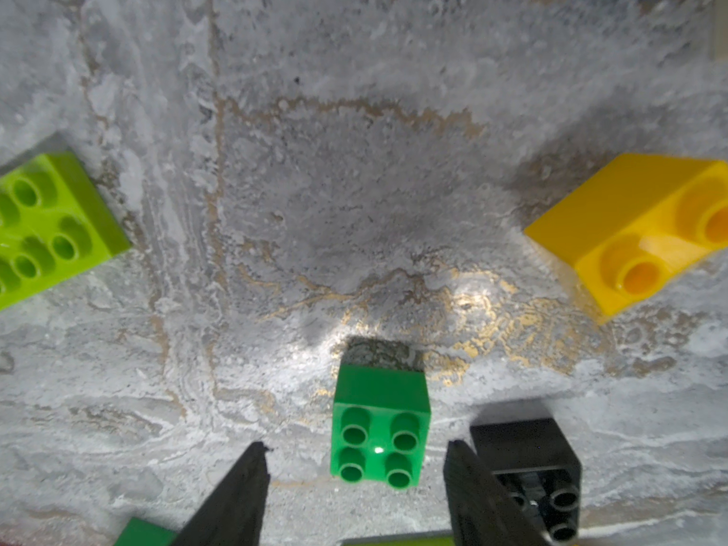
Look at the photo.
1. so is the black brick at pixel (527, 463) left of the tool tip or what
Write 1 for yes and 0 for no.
0
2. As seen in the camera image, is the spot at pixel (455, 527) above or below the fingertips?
below
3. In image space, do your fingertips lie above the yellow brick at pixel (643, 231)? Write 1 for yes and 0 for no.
0
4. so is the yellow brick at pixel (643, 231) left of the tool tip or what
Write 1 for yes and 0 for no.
0
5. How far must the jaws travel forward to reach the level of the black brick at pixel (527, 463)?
0.9 cm
